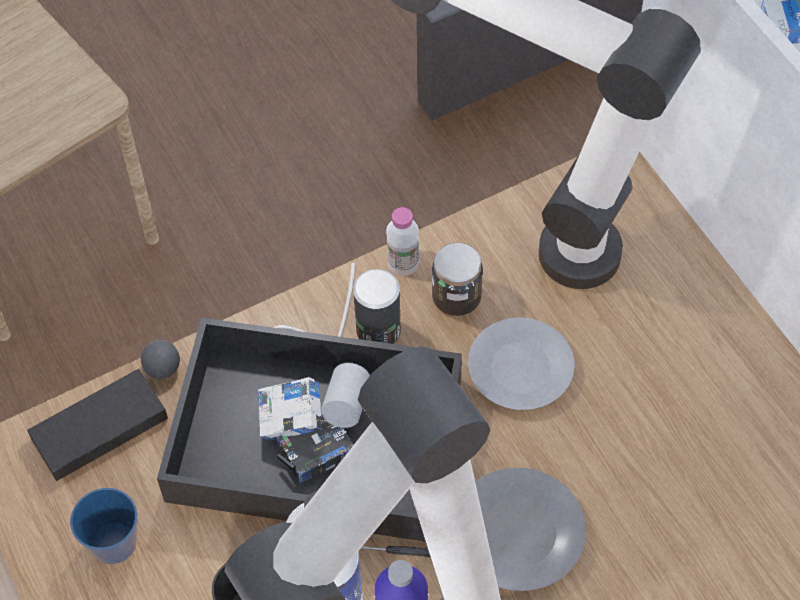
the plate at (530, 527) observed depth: 2.2 metres
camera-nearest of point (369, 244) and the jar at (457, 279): The jar at (457, 279)
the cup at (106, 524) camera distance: 2.2 metres
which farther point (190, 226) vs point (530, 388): Point (190, 226)
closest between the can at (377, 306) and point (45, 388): The can at (377, 306)
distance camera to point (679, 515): 2.2 metres
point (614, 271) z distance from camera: 2.4 metres
